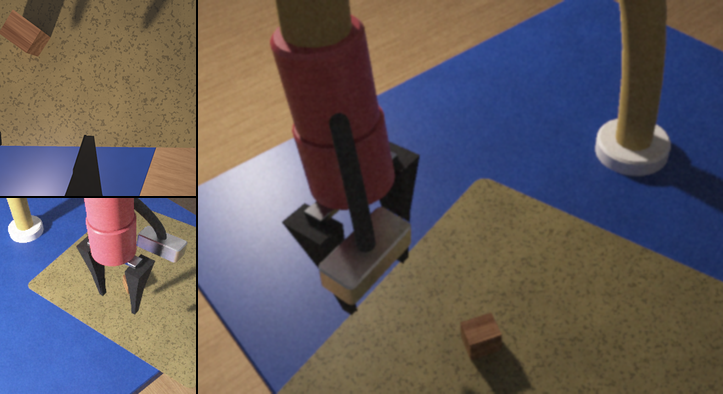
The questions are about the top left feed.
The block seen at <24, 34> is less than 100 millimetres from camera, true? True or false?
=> False.
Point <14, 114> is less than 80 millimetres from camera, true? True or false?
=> False.
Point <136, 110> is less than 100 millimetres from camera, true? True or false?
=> False.
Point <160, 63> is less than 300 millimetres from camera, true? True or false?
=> True.
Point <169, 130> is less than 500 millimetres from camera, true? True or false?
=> True.
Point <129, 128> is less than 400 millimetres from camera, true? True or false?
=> True.
